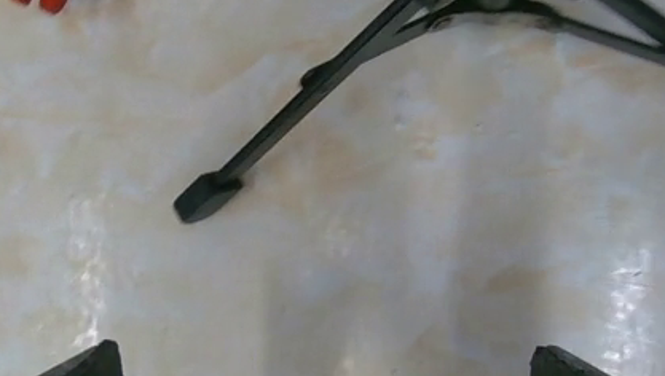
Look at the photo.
Question: At what distance from the camera does the surface at (x=334, y=145) appear, in millimetres?
Answer: 221 mm

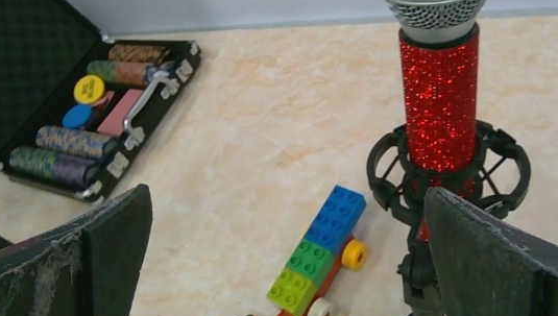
Question: At what distance from the camera does the surface at (x=316, y=234) appear, in millimetres?
Answer: 425 mm

